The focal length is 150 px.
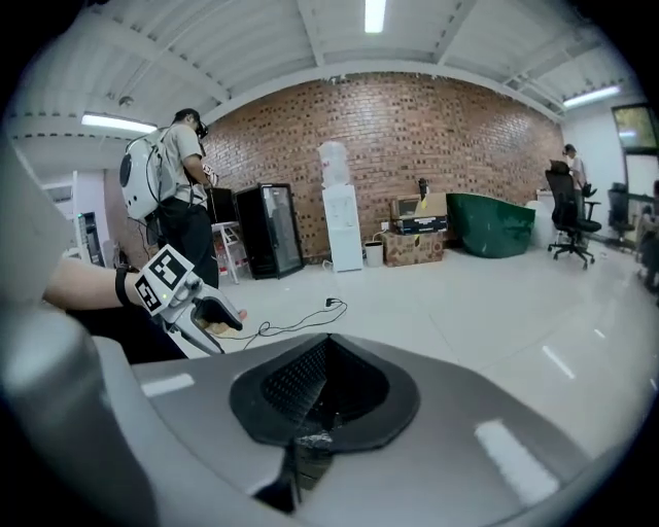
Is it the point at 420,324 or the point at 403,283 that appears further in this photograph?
the point at 403,283

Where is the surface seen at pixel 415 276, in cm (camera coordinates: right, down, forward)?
(75.2, 16.5, 125.8)

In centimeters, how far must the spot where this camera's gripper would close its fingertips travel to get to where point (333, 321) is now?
84.3

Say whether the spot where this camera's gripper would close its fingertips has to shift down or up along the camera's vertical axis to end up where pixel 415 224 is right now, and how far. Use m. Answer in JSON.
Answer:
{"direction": "up", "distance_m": 0.382}

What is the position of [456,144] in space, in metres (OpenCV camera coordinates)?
(1.668, -1.488, 1.423)

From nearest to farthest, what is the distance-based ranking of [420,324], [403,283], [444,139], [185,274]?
[185,274], [420,324], [403,283], [444,139]

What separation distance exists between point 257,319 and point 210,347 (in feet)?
2.987

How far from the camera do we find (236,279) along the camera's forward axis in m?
1.753

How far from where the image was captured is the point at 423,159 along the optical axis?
61.38 inches

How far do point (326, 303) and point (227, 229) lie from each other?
65.64 inches

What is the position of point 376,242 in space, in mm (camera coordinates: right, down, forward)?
(538, -176, 1747)

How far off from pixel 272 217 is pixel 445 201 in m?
1.873

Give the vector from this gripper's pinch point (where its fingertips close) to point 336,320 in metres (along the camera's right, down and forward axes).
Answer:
(0.045, 0.324, 0.783)

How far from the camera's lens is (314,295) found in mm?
1229

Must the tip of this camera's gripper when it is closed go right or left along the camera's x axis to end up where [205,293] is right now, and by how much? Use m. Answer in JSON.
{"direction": "left", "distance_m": 0.226}

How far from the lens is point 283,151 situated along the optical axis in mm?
1723

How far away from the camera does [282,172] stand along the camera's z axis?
1.806 meters

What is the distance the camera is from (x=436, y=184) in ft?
5.351

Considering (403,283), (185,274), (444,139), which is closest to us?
(185,274)

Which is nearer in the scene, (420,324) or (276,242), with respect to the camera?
(420,324)

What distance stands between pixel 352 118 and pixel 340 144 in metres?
0.614

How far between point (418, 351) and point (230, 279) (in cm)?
204.9

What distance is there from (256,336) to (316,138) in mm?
2119

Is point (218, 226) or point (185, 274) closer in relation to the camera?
point (185, 274)

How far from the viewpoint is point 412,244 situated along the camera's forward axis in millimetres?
1466

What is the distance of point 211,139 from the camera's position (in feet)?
5.651

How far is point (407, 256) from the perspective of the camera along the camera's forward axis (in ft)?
4.934
